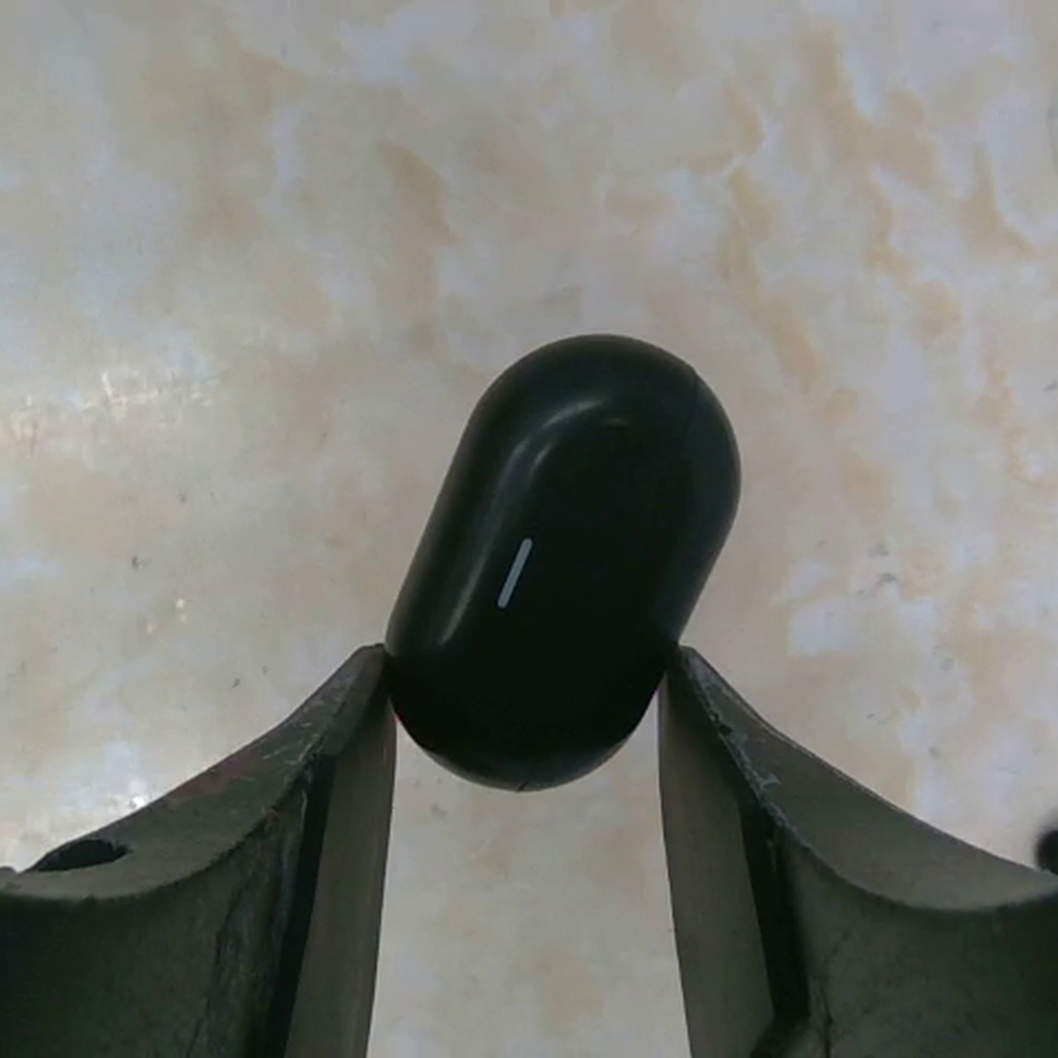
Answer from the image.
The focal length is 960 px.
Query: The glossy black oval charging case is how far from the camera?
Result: 5 inches
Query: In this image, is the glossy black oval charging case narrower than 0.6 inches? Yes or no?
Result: no
